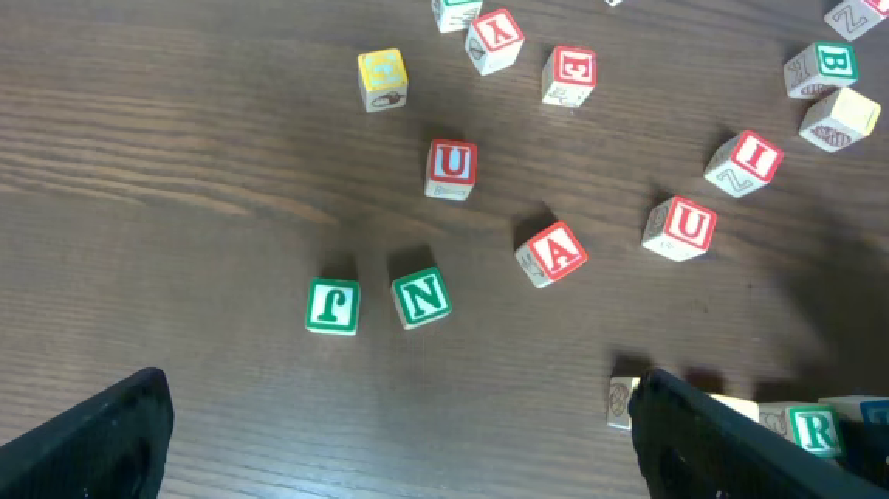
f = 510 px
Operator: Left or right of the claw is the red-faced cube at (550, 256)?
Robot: right
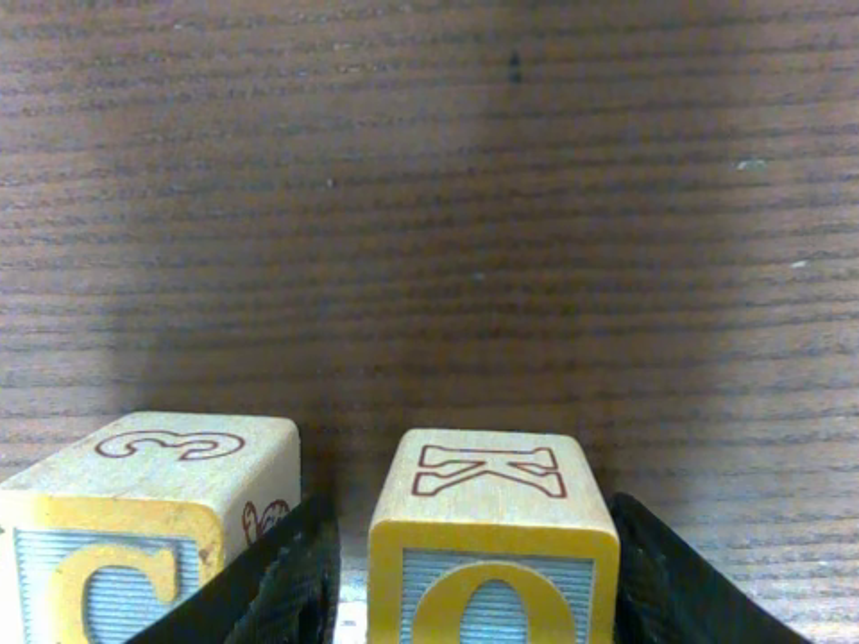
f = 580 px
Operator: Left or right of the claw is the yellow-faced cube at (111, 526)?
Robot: left
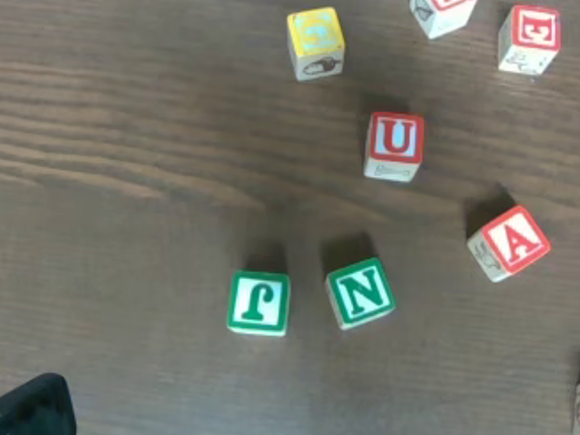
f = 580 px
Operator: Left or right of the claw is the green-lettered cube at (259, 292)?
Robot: left
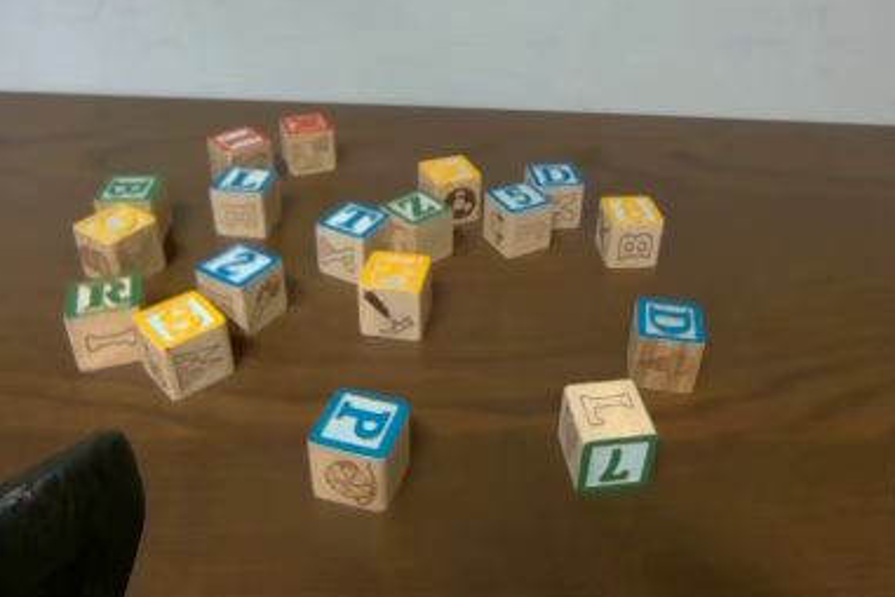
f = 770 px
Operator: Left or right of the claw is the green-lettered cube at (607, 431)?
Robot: right
